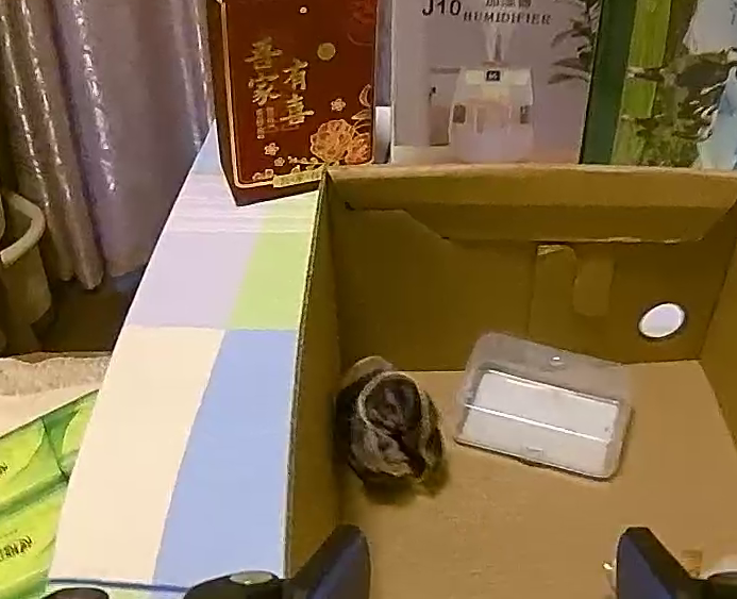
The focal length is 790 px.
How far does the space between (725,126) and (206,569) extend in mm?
457

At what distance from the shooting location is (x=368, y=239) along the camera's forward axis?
378 millimetres

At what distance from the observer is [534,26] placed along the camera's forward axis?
0.48 metres

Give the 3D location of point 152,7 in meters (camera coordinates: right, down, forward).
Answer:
(-0.432, -0.562, 1.429)

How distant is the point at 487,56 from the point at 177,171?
1.25m

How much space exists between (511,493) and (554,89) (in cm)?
28.3

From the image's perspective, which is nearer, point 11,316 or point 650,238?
point 650,238

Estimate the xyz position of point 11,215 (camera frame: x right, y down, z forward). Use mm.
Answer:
(-744, -179, 1517)

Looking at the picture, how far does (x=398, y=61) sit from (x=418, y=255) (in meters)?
0.18

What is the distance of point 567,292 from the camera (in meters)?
0.40

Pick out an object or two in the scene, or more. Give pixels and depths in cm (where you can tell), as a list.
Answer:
- white humidifier box (485,36): 49.1 cm
- dark scrunchie (389,429): 35.2 cm
- clear plastic case (548,402)
- red gift box (298,85): 52.2 cm

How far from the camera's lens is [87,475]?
39.1 centimetres

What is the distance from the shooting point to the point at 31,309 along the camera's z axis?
1508 millimetres

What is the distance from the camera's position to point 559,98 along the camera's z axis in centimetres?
52.0

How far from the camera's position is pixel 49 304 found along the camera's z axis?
1.60 m

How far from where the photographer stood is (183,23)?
145.8 cm

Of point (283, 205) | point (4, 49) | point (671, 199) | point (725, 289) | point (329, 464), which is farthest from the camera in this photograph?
point (4, 49)

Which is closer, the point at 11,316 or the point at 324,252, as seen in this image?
the point at 324,252
